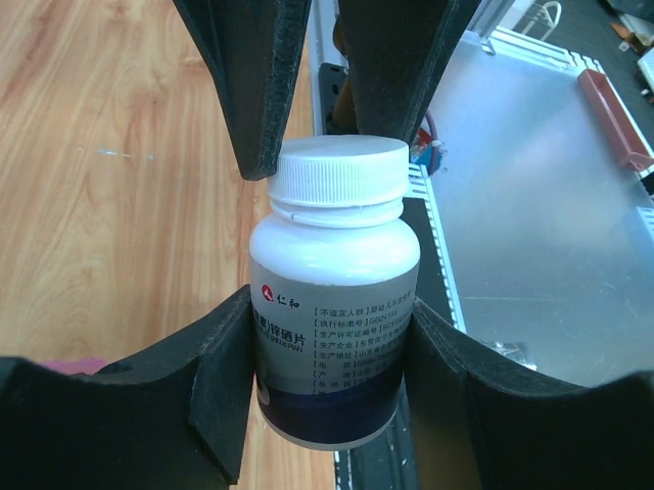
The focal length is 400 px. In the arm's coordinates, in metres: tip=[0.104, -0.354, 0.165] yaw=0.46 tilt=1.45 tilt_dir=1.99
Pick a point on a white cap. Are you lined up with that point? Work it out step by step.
White cap: pixel (323, 170)
Where the gripper would land if lowered straight down: (331, 298)
Gap right in the image ≈ -0.021 m
Gap up in the image ≈ 0.000 m
Image right, in the arm's axes = (cos(yaw), sin(yaw)) = (cos(0.46), sin(0.46)) = (0.896, 0.444)
Image up, in the arm's axes = (-sin(yaw), cos(yaw)) = (-0.444, 0.896)
Move = gap right * image right + gap up * image up = -0.021 * (0.896, 0.444) + 0.000 * (-0.444, 0.896) = (-0.019, -0.009) m
New position = tip + move = (0.104, -0.354) + (-0.019, -0.009) = (0.085, -0.363) m
Length of the move = sqrt((-0.019)^2 + (-0.009)^2) = 0.021 m
Lined up (within 0.02 m)? 0.021 >= 0.02, so no
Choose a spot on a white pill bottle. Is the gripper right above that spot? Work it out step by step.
White pill bottle: pixel (334, 252)
Where the gripper would land if lowered straight down: (331, 298)
Gap right in the image ≈ -0.014 m
Gap up in the image ≈ -0.013 m (measured in the arm's xy plane; from this camera angle, the point appears above the landing spot)
Image right, in the arm's axes = (cos(yaw), sin(yaw)) = (cos(0.46), sin(0.46)) = (0.896, 0.444)
Image up, in the arm's axes = (-sin(yaw), cos(yaw)) = (-0.444, 0.896)
Move = gap right * image right + gap up * image up = -0.014 * (0.896, 0.444) + (-0.013) * (-0.444, 0.896) = (-0.007, -0.018) m
New position = tip + move = (0.104, -0.354) + (-0.007, -0.018) = (0.097, -0.372) m
Length of the move = sqrt((-0.007)^2 + (-0.018)^2) = 0.019 m
Lined up (within 0.02 m)? 0.019 < 0.02, so yes
